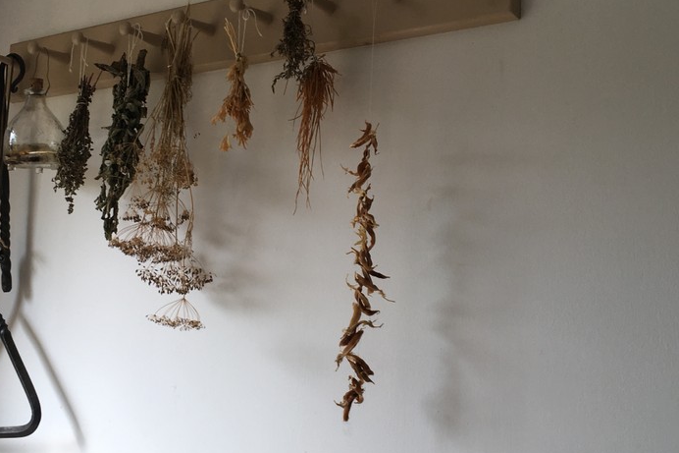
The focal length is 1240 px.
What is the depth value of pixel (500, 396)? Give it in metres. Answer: Roughly 1.864 metres.
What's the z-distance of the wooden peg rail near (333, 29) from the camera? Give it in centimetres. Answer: Somewhere near 207.1 centimetres.
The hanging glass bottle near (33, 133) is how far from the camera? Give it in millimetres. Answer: Roughly 2318 millimetres.
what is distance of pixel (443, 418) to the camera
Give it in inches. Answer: It's 75.1 inches away.
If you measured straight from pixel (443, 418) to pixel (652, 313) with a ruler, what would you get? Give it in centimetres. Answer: About 36.0 centimetres, straight-line.
